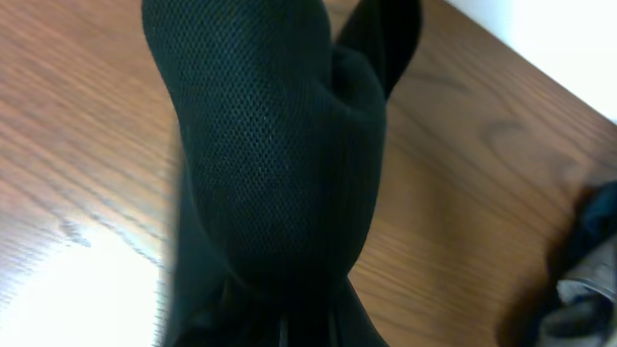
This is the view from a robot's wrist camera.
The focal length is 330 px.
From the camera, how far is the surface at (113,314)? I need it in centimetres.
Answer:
Approximately 25.4 centimetres.
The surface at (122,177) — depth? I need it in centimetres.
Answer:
It's roughly 25.8 centimetres from the lens.
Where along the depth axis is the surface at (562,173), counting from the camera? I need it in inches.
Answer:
13.9 inches, roughly.
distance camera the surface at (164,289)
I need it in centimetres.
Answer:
About 26.3 centimetres.
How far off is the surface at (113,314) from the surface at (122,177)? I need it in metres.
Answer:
That's roughly 0.108 metres.
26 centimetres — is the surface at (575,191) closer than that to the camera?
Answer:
no
